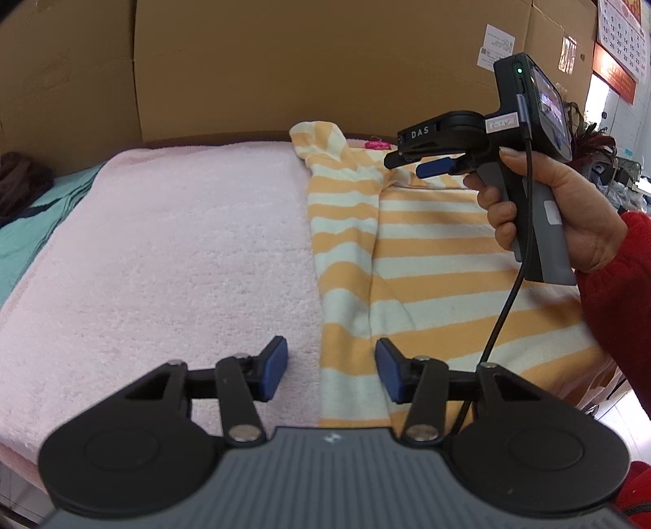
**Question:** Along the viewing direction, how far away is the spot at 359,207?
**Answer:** 27.9 cm

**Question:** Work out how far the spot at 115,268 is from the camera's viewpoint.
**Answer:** 20.8 cm

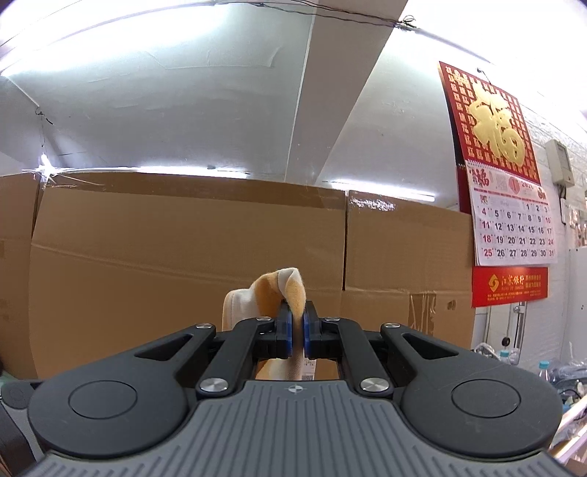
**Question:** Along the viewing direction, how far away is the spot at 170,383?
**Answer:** 5.4 cm

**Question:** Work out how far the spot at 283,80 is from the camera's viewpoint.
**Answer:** 118.9 cm

